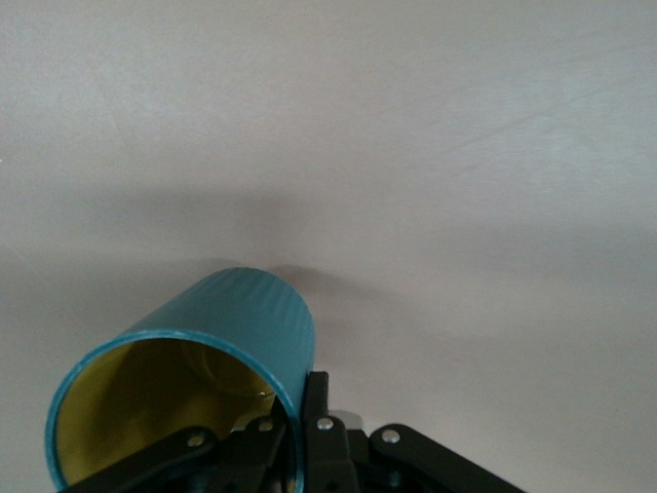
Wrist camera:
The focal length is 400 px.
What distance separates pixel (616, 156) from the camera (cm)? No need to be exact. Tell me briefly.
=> From the viewpoint of this photo, pixel (616, 156) is 22 centimetres away.
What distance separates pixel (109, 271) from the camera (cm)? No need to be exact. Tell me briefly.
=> From the viewpoint of this photo, pixel (109, 271) is 25 centimetres away.
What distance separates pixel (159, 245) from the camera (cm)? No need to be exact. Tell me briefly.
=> From the viewpoint of this photo, pixel (159, 245) is 24 centimetres away.
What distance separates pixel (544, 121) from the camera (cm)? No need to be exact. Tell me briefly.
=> From the viewpoint of this photo, pixel (544, 121) is 22 centimetres away.
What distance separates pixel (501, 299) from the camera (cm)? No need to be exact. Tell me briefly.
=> From the viewpoint of this photo, pixel (501, 299) is 24 centimetres away.
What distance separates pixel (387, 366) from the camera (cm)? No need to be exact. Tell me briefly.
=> From the viewpoint of this photo, pixel (387, 366) is 25 centimetres away.
